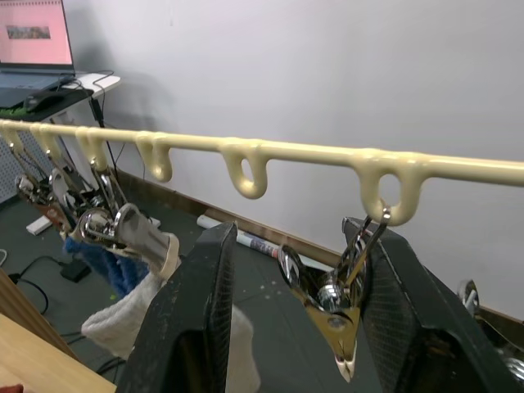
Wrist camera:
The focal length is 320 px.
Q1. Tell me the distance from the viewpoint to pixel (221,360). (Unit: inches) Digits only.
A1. 2.8

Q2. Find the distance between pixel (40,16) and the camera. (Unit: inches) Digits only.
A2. 37.5

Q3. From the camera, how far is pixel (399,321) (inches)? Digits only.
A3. 2.6

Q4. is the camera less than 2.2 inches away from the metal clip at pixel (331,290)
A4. nope

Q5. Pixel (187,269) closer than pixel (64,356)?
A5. yep

